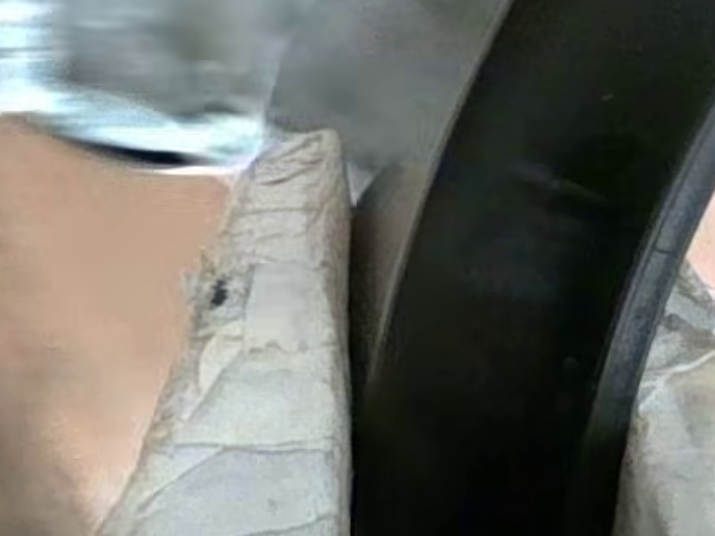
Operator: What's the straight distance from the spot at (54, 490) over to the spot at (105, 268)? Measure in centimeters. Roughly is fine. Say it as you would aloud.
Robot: Nineteen centimetres.
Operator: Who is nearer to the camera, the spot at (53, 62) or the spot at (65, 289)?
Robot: The spot at (53, 62).
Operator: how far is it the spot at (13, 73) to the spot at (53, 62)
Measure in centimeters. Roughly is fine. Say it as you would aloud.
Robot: Two centimetres.
